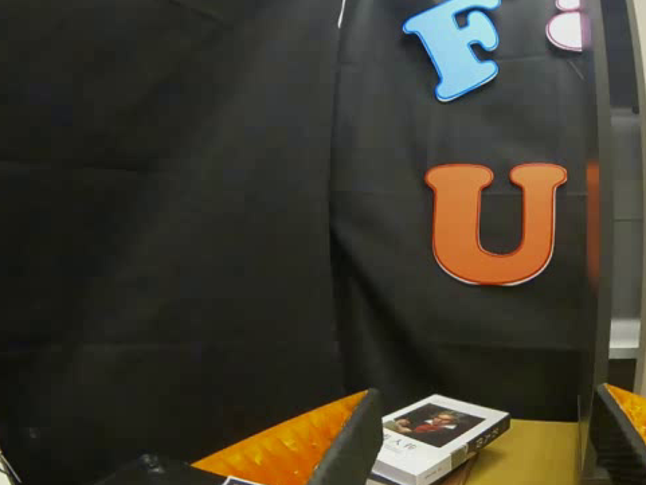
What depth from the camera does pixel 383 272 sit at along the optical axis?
94.8 cm

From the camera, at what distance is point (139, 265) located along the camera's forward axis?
0.766 metres

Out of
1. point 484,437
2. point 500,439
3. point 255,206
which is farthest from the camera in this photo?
point 255,206

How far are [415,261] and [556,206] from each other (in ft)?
1.069

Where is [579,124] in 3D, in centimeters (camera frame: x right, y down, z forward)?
(50.5, -27.5, 72.1)

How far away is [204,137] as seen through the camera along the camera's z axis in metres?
0.829

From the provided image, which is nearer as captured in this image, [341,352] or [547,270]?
[547,270]

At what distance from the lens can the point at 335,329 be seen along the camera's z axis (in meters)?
0.984

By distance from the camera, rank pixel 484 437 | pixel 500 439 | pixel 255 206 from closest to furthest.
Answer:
pixel 484 437, pixel 500 439, pixel 255 206

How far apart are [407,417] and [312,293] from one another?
39.9cm

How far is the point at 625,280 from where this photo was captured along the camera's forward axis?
352mm

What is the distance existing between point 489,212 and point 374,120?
0.377m

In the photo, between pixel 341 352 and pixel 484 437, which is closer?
pixel 484 437

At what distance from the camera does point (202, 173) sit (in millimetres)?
829

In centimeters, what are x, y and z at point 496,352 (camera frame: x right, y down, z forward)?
(33.9, 26.7, 81.1)

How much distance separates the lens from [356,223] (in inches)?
38.51

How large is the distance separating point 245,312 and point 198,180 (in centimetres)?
30.3

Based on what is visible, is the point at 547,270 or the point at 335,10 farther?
the point at 335,10

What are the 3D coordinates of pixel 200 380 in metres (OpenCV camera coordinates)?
(-0.271, 0.308, 0.817)

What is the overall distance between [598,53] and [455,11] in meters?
0.721

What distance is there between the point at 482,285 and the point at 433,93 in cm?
51.0

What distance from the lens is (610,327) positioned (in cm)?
34.8

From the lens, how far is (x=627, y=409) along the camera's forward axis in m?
0.106
